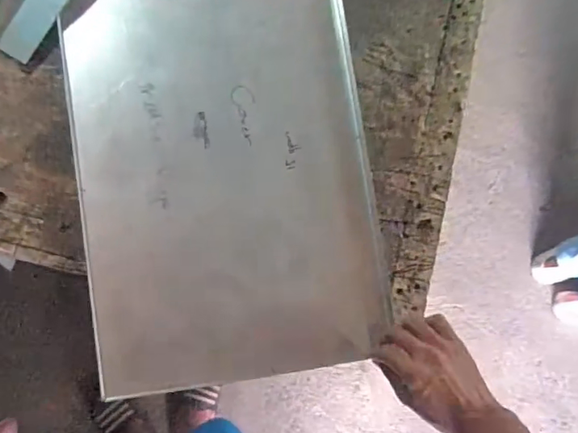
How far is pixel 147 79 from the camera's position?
59.5cm

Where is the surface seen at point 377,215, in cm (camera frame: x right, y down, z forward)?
(10.7, 0.2, 64.3)

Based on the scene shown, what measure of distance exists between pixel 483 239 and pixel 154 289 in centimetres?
131.1

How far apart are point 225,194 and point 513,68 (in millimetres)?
1520

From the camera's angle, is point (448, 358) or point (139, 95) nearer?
point (448, 358)

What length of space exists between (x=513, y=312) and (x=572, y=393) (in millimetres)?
313

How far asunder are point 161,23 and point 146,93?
0.086 m

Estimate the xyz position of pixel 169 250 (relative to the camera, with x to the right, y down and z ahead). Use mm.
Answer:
(-142, 40, 575)

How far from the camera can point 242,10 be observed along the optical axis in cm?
64.7

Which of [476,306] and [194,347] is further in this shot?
[476,306]

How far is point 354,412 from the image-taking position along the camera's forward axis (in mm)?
1389

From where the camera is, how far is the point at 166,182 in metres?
0.579

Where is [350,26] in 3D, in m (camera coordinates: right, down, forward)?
(0.075, -0.244, 0.703)

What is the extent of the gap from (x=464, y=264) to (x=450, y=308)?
0.149 m

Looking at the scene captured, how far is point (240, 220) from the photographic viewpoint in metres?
0.599

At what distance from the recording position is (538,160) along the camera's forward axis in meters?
1.692

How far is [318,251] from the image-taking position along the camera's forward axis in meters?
0.619

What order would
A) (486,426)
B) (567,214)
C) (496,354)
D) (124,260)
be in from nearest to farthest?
(486,426) → (124,260) → (496,354) → (567,214)

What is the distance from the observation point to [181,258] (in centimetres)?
57.9

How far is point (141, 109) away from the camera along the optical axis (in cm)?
58.9

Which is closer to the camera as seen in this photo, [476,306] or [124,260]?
[124,260]

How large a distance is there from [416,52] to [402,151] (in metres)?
0.138

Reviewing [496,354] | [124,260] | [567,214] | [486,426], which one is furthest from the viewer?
[567,214]
